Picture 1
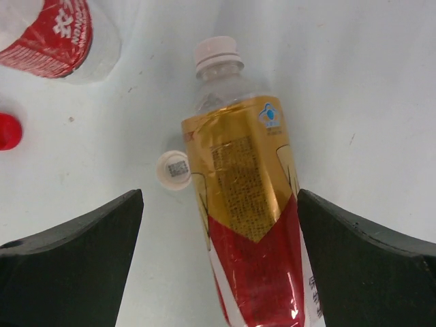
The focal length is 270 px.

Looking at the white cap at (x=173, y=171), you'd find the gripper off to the right in this shot.
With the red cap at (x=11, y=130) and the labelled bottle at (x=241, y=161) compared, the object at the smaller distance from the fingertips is the labelled bottle.
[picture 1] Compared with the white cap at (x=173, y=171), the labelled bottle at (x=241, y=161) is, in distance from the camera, closer.
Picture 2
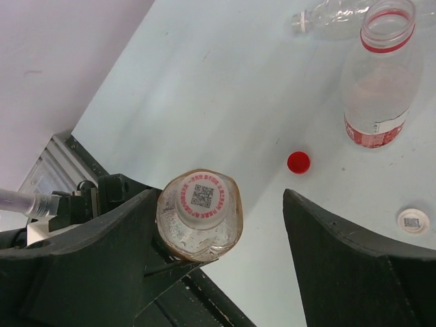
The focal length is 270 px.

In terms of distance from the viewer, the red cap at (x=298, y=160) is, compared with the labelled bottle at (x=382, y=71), farther.
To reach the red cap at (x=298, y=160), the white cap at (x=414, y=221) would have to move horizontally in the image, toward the left.
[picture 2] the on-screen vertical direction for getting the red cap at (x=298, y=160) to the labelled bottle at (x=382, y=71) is up
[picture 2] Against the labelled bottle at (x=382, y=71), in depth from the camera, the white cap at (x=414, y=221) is farther.
